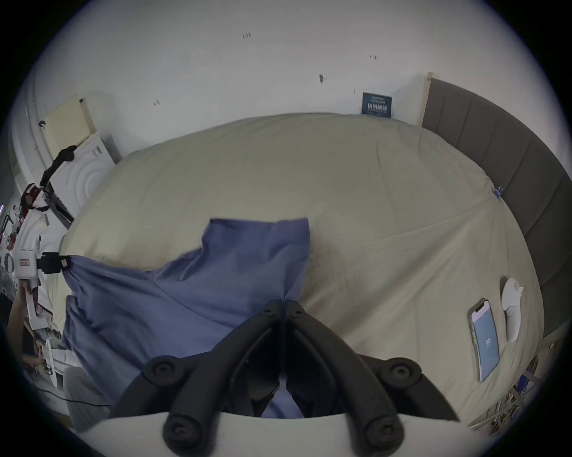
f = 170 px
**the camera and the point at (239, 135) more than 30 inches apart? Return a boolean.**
false

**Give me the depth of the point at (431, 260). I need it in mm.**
202 millimeters

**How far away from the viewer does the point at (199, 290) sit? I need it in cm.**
17.5 centimeters

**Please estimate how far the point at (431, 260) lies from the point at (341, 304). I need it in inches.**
6.6 inches

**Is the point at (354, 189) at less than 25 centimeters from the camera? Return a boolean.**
false

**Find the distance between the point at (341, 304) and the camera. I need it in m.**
0.192 meters

